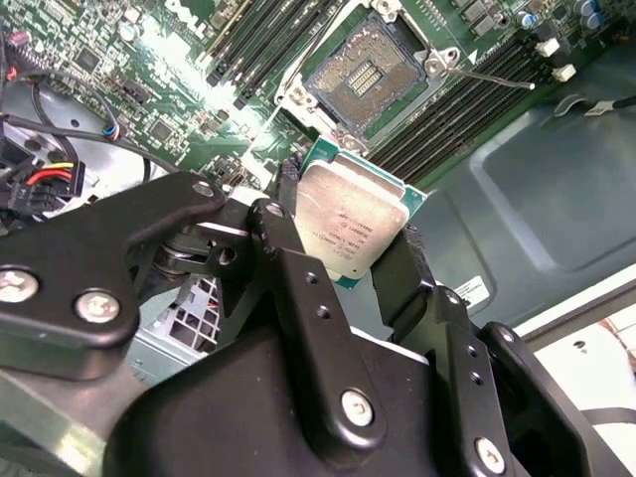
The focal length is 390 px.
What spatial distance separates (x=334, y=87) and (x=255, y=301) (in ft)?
0.63

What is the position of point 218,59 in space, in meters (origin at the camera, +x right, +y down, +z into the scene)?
(-0.059, -0.107, 0.235)

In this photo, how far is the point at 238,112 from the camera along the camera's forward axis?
10.29 inches

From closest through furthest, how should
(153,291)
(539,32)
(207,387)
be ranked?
1. (207,387)
2. (153,291)
3. (539,32)

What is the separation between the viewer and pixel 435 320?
0.353 ft

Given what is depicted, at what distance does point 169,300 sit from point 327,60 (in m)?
0.18

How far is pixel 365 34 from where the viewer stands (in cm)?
23.1

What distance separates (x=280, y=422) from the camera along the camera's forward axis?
62 millimetres

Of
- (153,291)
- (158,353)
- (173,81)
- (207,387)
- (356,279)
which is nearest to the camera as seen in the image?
(207,387)

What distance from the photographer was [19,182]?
207 mm

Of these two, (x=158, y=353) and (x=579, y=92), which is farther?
(x=158, y=353)

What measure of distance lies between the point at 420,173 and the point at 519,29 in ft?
0.34

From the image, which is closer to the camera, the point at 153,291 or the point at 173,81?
the point at 153,291

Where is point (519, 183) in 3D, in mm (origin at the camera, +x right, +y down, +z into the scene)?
(120, -31, 231)

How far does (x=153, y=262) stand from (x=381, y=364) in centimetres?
6.2

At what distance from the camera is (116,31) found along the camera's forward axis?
23.3 centimetres

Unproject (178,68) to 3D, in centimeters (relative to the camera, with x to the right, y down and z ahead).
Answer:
(-8.7, -10.6, 24.5)

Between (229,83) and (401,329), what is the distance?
191 millimetres

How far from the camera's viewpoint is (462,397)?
3.07 inches

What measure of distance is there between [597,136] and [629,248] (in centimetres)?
8.0

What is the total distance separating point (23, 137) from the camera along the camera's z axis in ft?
0.90

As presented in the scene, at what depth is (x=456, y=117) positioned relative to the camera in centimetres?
26.0

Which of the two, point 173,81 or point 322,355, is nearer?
point 322,355
